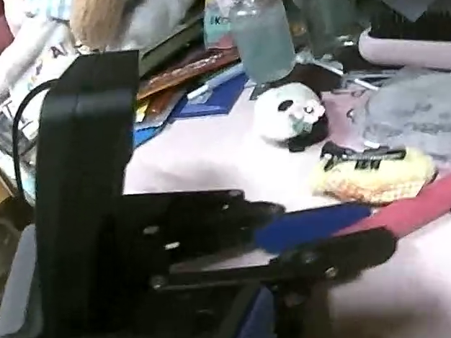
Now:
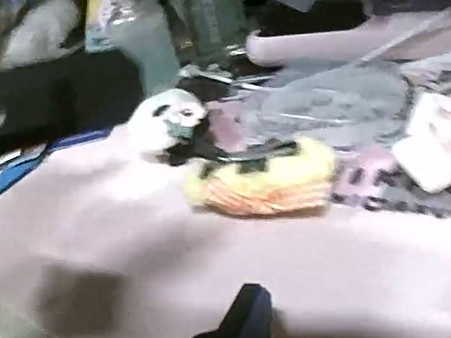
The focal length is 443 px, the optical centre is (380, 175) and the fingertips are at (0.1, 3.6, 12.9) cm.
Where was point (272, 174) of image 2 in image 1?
[382, 172]
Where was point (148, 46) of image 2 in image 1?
[270, 38]
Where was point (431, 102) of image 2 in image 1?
out of view
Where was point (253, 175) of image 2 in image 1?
[368, 171]
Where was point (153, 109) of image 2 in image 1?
[278, 102]
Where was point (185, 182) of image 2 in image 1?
[309, 170]
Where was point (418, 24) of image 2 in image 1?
out of view
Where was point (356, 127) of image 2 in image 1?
out of view
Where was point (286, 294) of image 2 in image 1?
[381, 273]
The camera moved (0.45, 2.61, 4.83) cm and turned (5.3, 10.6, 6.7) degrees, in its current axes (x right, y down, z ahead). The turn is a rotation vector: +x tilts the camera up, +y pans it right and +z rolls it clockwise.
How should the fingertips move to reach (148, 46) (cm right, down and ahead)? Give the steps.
Match in image 1: (270, 38)
Lens distortion: too large to triangulate
Depth ~ 28.0 cm
Right of the camera ~ -16.9 cm
Down from the camera ~ -9.4 cm
Offset = (right, down, depth) - fingertips = (-16.9, -9.4, 28.0) - (0.1, 3.6, 12.9) = (-17.0, -13.0, 15.1) cm
Is that point where the fingertips would close? no
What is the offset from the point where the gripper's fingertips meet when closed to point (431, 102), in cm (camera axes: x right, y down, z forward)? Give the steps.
Match in image 1: out of view, so can't triangulate
Depth ~ 19.9 cm
Right of the camera = (x - centre x) * depth / focal length = (431 - 380) * 19.9 / 443 = 2.3 cm
Down from the camera = (y - centre y) * depth / focal length = (102 - 175) * 19.9 / 443 = -3.3 cm
Offset = (right, down, depth) - fingertips = (2.3, -3.3, 19.9) - (0.1, 3.6, 12.9) = (2.2, -6.9, 7.0) cm
Is that point where the fingertips would close? no
